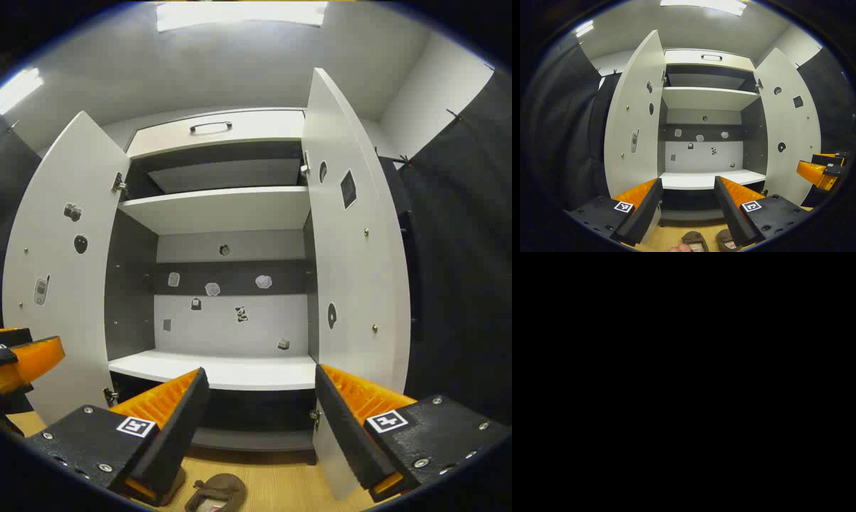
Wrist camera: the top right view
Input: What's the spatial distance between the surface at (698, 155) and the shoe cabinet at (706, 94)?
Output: 41.9 centimetres
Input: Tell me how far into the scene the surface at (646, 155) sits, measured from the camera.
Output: 29.0 centimetres
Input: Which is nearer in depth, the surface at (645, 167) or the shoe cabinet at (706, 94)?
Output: the surface at (645, 167)
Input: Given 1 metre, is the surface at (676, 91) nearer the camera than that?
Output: yep
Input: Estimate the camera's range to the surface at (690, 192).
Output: 61.9 centimetres
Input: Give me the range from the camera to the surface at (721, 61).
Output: 49.6 centimetres
